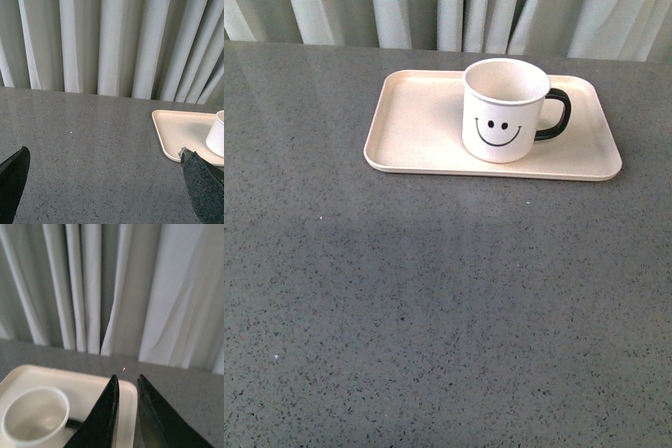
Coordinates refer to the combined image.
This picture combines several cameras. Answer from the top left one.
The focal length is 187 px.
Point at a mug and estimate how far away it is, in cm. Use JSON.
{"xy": [223, 133], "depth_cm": 39.7}
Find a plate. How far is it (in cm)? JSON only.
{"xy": [178, 131], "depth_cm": 51.8}
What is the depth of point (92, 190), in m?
0.35
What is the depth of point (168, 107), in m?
0.64
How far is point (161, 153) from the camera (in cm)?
43.9
